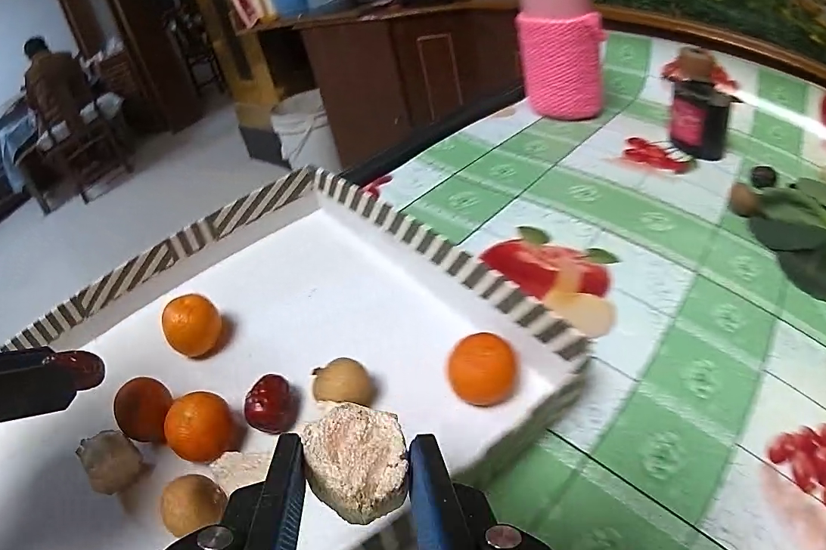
A list sorted from nearest to farthest from the camera puts the pink bottle located at [560, 35] before the small dark red fruit located at [270, 406]. Is that order wrong or correct?
Answer:
wrong
In image terms, which way, left or right, should the gripper shift to go from the pink bottle located at [560, 35] over to the small dark red fruit located at [270, 406]?
Answer:
left
Suppose the picture is spun 180°: on which side of the pink bottle located at [560, 35] does the small dark red fruit located at [270, 406] land, right or left?
Answer:
right
Using the usual image convention with the origin at the top-left corner, which has a smaller row index: the pink bottle located at [560, 35] or the small dark red fruit located at [270, 406]?
Answer:
the pink bottle
If a cord tied at the lens exactly reached the small dark red fruit located at [270, 406], would it be too short for the pink bottle located at [560, 35]?
Answer:
yes
